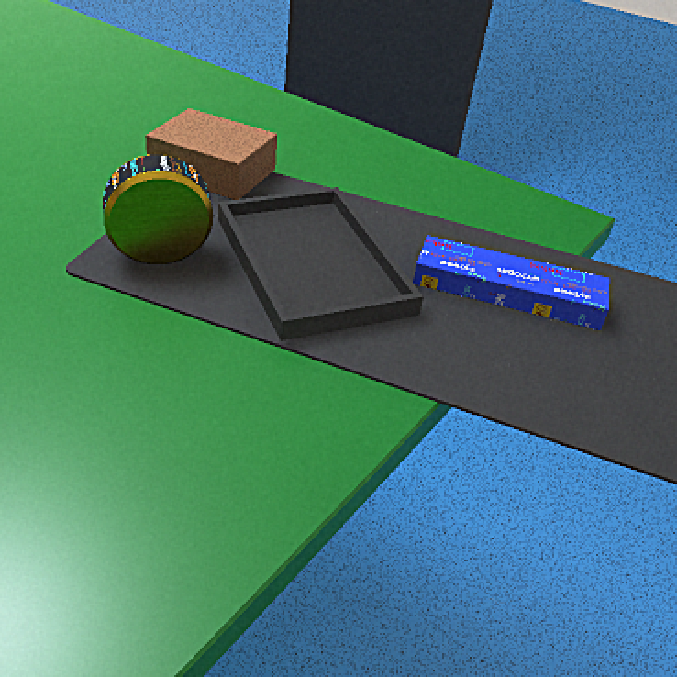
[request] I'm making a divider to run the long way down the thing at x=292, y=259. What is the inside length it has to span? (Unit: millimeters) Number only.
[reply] 160
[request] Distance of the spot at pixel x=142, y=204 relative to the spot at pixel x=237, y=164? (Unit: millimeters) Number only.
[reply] 134
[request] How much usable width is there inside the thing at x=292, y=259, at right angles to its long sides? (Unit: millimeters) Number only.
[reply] 103
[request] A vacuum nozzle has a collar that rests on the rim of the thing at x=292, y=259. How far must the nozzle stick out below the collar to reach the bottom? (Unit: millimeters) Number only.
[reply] 12
